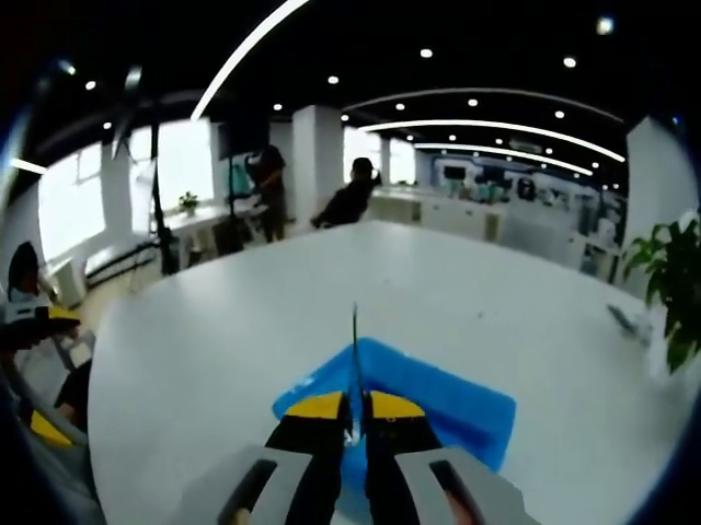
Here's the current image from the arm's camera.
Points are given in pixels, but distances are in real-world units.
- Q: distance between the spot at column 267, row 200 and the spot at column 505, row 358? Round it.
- 2.55m
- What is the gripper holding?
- A thin, upright object
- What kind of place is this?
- An open-plan office
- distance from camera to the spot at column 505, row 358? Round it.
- 0.26m
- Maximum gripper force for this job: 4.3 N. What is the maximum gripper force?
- The maximum gripper force is 4.3 N.
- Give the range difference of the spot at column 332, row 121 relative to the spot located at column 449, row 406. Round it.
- 3.46m
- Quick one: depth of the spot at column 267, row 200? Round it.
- 2.32m
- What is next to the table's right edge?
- Plant
